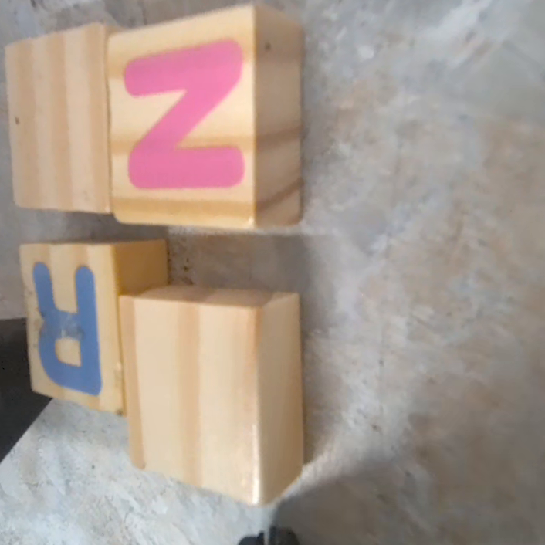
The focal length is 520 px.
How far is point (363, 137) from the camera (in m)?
0.080
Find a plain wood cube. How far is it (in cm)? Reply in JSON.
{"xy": [212, 345], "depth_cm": 8.1}
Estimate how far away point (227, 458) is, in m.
0.083
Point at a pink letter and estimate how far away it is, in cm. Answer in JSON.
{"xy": [202, 72], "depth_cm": 7.8}
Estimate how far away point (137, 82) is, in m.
0.085
